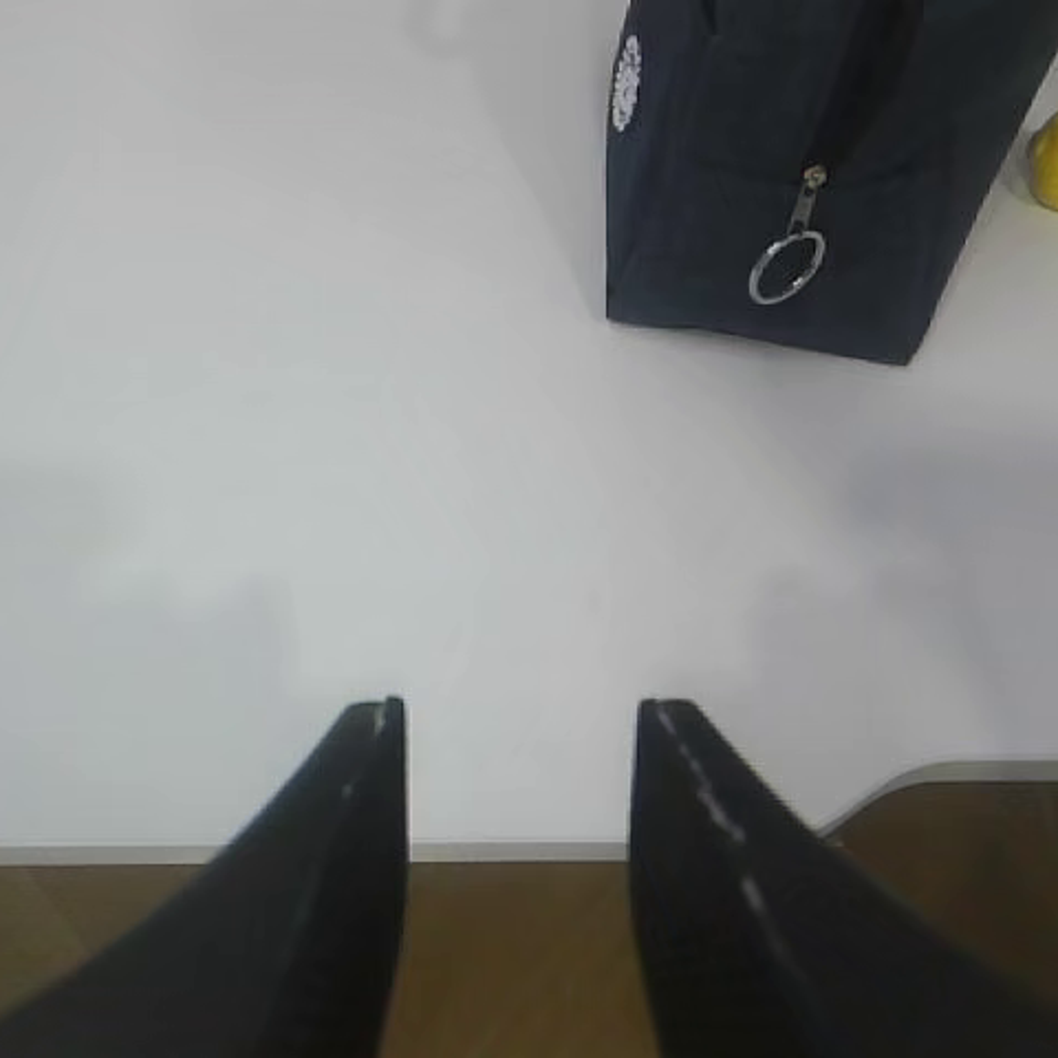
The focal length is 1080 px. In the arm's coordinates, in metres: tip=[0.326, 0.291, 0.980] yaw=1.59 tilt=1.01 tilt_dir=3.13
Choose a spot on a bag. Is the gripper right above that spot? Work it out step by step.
Bag: at (805, 148)
Where the gripper would land: (477, 1042)
Offset right in the picture ≈ 0.072 m
Offset up in the picture ≈ 0.182 m
Picture right, in the arm's axes = (cos(yaw), sin(yaw)) = (cos(1.59), sin(1.59)) = (-0.019, 1.000)
Picture up, in the arm's axes = (-sin(yaw), cos(yaw)) = (-1.000, -0.019)
Move = offset right · picture right + offset up · picture up = 0.072 · (-0.019, 1.000) + 0.182 · (-1.000, -0.019) = (-0.183, 0.069) m
Target = tip + move = (0.326, 0.291) + (-0.183, 0.069) = (0.143, 0.360) m
Distance to move = √((-0.183)² + 0.069²) = 0.196 m
Lined up (within 0.02 m)? 0.196 ≥ 0.02, so no
